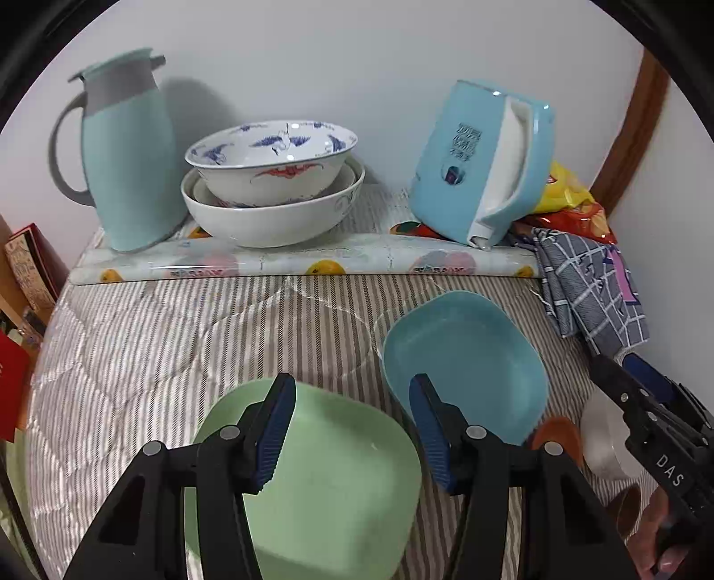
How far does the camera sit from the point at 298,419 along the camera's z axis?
17.7 centimetres

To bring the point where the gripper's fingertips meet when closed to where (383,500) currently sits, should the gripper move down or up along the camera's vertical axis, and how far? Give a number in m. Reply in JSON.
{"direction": "down", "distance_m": 0.090}

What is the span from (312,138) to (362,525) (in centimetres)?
39.3

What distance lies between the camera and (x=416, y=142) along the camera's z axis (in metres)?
0.34

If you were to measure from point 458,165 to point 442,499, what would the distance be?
12.49 inches

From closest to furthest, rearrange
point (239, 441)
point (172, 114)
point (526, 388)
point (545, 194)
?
point (239, 441) < point (526, 388) < point (172, 114) < point (545, 194)

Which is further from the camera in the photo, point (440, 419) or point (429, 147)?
point (429, 147)

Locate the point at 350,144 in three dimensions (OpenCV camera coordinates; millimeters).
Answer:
(-3, -168, 241)

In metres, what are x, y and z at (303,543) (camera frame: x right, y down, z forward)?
(-0.033, 0.155, 0.131)

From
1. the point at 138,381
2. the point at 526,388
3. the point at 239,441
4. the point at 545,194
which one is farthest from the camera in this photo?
the point at 545,194

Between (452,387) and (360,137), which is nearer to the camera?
(452,387)

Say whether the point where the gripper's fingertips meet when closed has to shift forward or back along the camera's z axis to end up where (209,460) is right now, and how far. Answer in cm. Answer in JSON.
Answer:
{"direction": "back", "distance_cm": 7.0}

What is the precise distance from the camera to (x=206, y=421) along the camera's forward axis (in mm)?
144

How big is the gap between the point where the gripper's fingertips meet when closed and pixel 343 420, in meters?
0.06

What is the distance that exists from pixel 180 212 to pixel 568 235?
0.51 m

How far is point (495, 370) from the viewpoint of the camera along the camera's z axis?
0.732ft

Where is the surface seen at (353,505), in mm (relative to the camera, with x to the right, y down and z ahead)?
(1, 130, 150)

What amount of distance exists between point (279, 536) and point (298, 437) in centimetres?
7.7

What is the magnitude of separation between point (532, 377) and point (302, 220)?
24.8cm

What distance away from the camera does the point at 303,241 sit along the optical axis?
253mm

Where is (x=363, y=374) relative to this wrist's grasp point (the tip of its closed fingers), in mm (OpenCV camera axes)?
(9, 16, 85)

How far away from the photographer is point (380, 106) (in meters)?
0.30

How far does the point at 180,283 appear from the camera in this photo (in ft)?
0.79

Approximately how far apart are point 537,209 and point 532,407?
11.97 inches

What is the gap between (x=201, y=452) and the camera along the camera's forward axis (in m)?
0.06

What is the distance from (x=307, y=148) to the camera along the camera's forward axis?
0.979 feet

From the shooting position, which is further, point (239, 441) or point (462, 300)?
point (462, 300)
